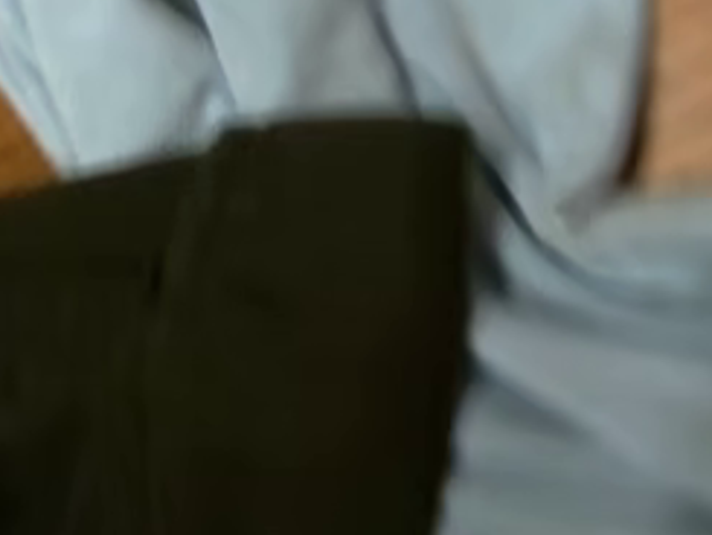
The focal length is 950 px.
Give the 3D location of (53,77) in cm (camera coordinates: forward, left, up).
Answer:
(23.6, 7.6, 4.8)

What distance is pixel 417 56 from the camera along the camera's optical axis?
207 mm

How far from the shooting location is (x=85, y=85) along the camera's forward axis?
0.232 metres

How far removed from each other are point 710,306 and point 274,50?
0.111m

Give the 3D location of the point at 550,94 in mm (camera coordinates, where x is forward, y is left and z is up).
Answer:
(195, -40, 36)

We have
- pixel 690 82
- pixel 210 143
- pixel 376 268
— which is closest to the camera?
pixel 690 82

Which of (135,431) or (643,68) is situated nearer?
(643,68)

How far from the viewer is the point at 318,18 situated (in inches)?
8.48

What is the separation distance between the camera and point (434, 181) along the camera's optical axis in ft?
0.658

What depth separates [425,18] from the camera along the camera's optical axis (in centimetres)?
20.6

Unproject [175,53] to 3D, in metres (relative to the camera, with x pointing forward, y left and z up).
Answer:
(0.224, 0.043, 0.051)

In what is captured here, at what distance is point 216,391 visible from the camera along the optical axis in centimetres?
22.1

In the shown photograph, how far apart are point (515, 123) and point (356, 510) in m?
0.092

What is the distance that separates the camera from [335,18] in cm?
21.4

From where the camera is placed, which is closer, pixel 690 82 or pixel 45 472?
pixel 690 82

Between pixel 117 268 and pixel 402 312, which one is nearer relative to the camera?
pixel 402 312

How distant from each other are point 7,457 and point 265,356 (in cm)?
8.6

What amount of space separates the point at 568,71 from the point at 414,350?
67 mm

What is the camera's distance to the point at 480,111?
0.661ft

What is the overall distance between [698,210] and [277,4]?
0.105 m

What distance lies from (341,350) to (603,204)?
64 mm

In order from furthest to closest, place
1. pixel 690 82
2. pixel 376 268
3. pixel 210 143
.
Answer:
pixel 210 143
pixel 376 268
pixel 690 82

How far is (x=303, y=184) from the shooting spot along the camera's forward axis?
0.702ft
